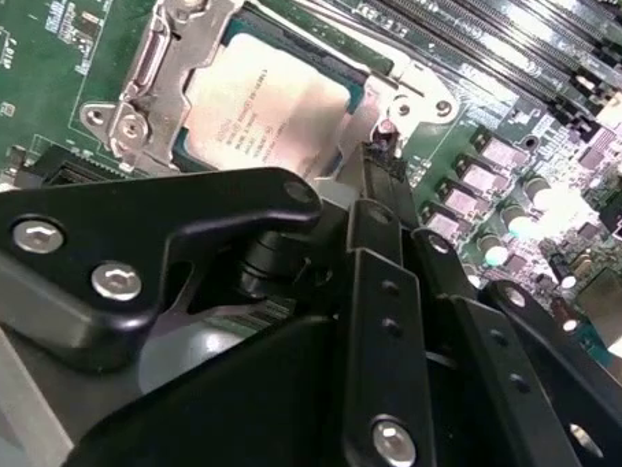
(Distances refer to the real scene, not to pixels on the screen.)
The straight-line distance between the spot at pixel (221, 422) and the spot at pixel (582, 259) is 6.7 in.
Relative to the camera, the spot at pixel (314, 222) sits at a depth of 4.5 in.
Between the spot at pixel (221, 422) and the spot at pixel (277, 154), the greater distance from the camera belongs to the spot at pixel (277, 154).
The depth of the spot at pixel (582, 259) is 7.7 in.
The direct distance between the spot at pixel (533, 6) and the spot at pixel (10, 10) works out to 5.9 in.
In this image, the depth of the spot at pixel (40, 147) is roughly 7.0 in.
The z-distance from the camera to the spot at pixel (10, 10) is 6.1 in.
